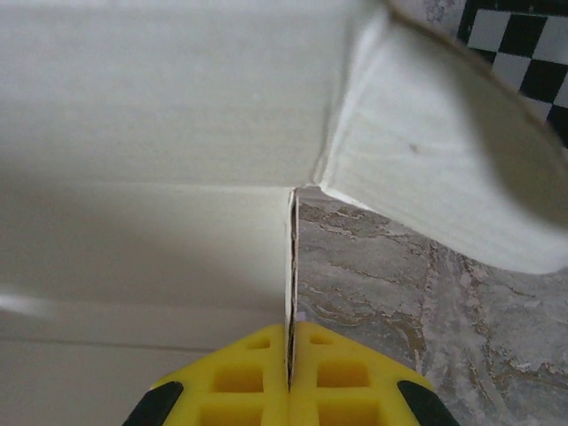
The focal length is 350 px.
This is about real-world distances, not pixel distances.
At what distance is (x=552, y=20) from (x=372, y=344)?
0.38 meters

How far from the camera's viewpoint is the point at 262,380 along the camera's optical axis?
69 mm

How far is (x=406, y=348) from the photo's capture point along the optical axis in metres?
0.21

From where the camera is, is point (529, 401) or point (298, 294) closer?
point (529, 401)

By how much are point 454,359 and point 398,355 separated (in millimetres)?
34

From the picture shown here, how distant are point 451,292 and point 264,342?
21.6cm

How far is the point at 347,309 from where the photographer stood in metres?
0.24

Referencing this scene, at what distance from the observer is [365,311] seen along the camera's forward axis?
0.24 m

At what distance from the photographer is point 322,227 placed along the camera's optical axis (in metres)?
0.32

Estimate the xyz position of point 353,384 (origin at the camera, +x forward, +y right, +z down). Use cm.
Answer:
(7.2, 1.4, 3.6)

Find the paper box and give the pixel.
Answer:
[133,133]

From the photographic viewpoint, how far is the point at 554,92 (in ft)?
1.21

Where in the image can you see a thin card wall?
(290, 257)

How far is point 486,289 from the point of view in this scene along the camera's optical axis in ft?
0.84

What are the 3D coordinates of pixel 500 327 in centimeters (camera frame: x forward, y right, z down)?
(23.0, 14.4, 7.6)

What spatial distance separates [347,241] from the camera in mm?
300

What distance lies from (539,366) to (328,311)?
0.424ft

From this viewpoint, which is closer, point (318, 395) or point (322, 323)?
point (318, 395)

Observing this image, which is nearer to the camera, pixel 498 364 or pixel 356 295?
pixel 498 364
